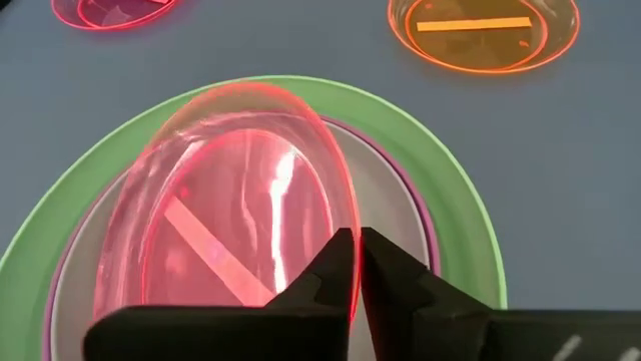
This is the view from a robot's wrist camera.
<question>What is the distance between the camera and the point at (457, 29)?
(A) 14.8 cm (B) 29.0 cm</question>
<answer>B</answer>
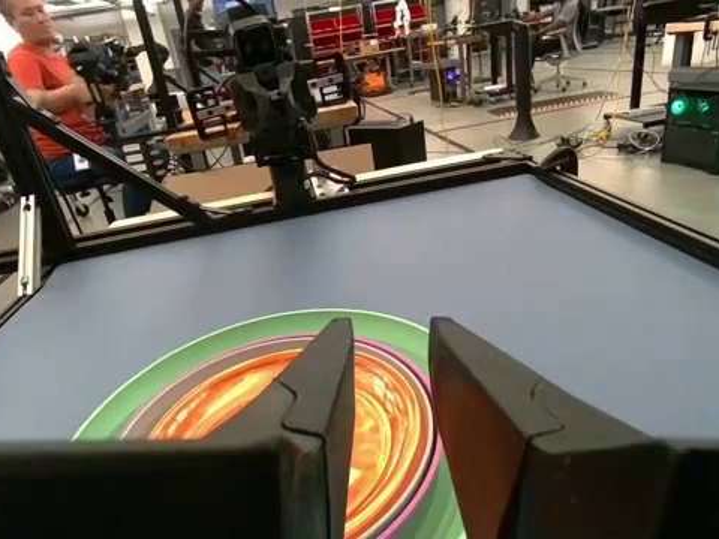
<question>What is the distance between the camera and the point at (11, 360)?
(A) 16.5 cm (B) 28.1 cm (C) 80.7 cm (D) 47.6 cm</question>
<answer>D</answer>
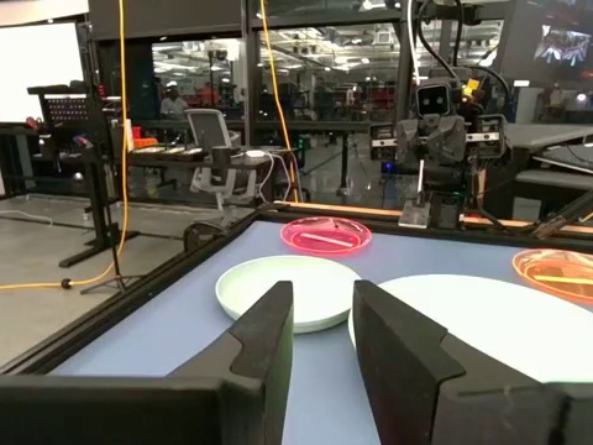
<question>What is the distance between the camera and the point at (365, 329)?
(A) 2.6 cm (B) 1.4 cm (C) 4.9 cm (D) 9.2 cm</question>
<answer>D</answer>
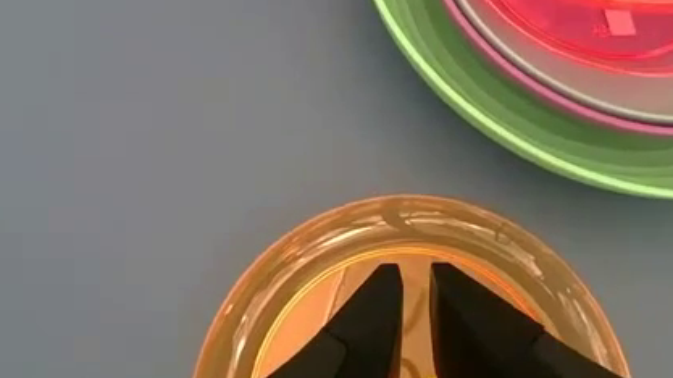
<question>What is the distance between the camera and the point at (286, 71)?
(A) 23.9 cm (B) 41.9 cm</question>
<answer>A</answer>
